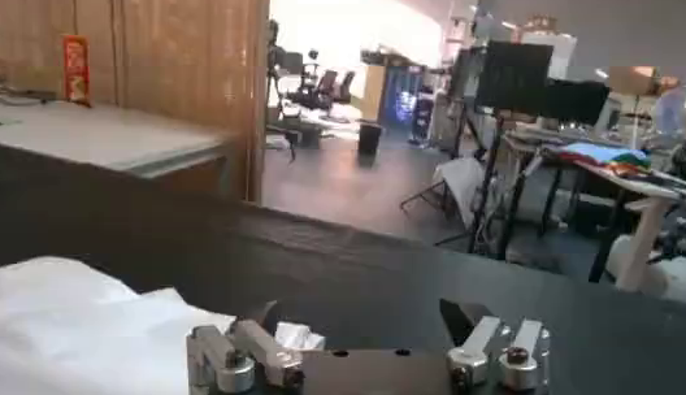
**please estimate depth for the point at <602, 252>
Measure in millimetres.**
The range from the camera to the point at <602, 252> is 2340 millimetres.

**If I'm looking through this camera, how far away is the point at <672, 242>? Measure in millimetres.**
Seen from the camera, the point at <672, 242> lies at a depth of 1802 millimetres.

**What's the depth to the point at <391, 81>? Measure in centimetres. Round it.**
The point at <391, 81> is at a depth of 633 centimetres.

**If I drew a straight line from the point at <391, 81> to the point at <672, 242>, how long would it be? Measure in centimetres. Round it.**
distance from the point at <391, 81> to the point at <672, 242> is roughly 496 centimetres

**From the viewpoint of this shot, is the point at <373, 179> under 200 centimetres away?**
nope

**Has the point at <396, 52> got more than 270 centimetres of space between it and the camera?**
yep

